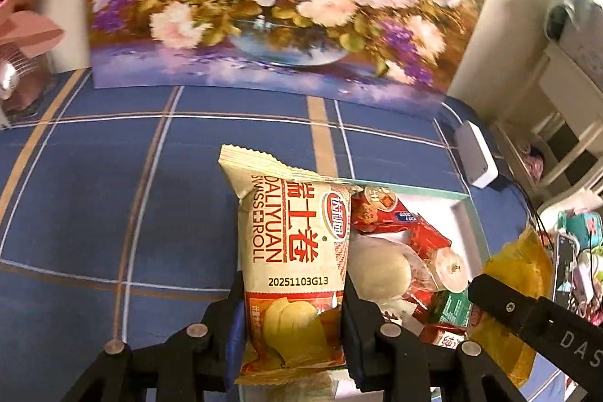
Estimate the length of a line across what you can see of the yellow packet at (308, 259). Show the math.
Physical span: about 3.9 cm
Edges: (241, 265), (347, 257)
Apparent span = sqrt((347 - 241)^2 + (265 - 257)^2) = 106 px
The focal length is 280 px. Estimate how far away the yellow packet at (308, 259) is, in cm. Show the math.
Distance = focal length * physical span / apparent span = 280 * 3.9 / 106 = 10.3 cm
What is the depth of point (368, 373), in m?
0.06
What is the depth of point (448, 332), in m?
0.20
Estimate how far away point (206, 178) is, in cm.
29.3
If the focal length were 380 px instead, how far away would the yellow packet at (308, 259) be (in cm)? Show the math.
Distance = focal length * physical span / apparent span = 380 * 3.9 / 106 = 14.0 cm
